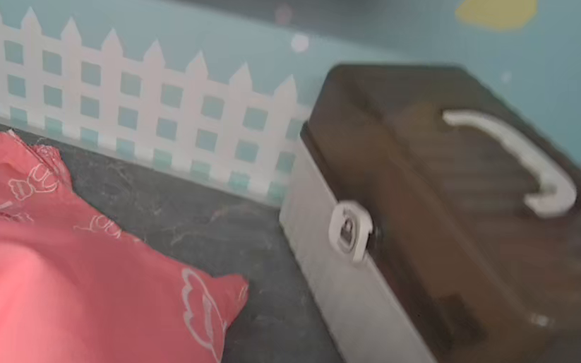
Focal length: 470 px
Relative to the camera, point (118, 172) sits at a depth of 0.671m.
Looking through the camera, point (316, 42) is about 0.607m away.
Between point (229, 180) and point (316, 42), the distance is 0.220m.
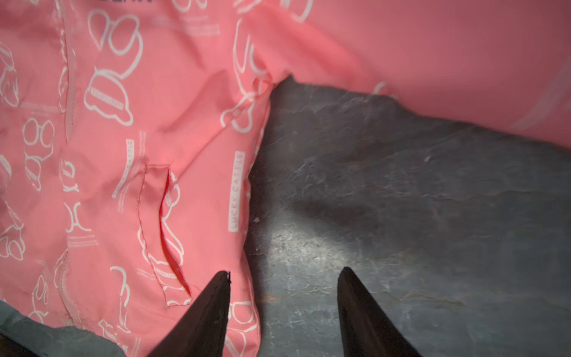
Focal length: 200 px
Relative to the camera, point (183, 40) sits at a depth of 0.129m.
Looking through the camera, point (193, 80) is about 0.131m away.
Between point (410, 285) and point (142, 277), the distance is 0.199m.
